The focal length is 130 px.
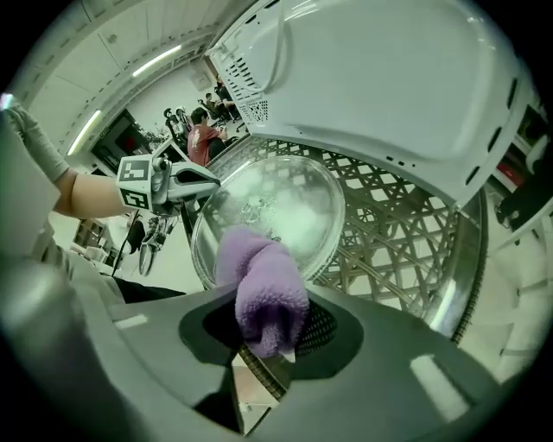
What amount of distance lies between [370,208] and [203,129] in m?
1.824

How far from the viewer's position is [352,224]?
0.155 metres

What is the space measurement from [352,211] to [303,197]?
7.4 centimetres

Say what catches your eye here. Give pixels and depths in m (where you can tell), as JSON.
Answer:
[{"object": "cloth", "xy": [260, 277]}, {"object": "plate", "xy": [276, 208], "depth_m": 0.202}]

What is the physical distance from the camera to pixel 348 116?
0.100m

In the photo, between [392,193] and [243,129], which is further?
[243,129]

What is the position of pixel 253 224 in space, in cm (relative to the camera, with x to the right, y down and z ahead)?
(-3.3, 0.8, 20.2)

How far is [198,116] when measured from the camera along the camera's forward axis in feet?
3.910

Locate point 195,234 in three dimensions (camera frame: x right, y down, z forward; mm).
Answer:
(-150, 30, 224)

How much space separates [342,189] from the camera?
7.35 inches

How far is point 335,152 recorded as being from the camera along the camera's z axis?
187 millimetres

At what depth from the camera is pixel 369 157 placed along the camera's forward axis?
146mm

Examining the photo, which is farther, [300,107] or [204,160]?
[204,160]

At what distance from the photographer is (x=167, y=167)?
208 millimetres

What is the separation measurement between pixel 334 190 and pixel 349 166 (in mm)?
82

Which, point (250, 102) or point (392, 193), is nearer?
point (392, 193)

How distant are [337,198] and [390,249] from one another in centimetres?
9.1

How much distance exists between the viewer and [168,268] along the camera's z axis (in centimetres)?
124.8
